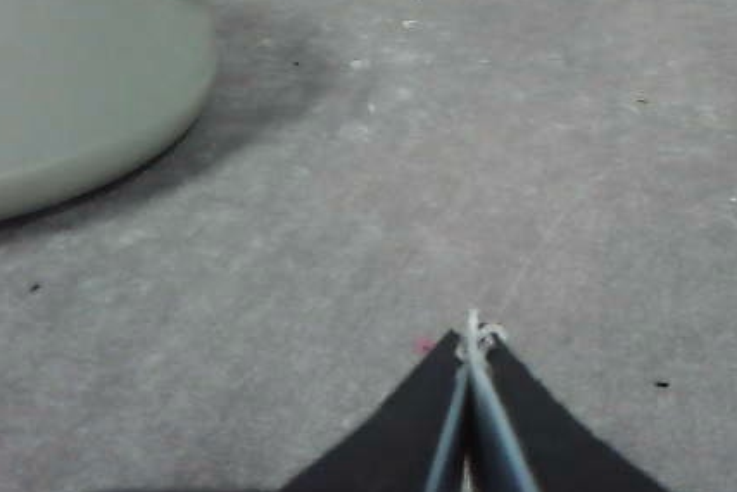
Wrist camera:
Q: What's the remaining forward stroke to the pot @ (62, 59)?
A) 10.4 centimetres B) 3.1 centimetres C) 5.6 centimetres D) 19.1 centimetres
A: D
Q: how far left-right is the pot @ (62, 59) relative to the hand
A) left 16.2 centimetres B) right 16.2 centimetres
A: A
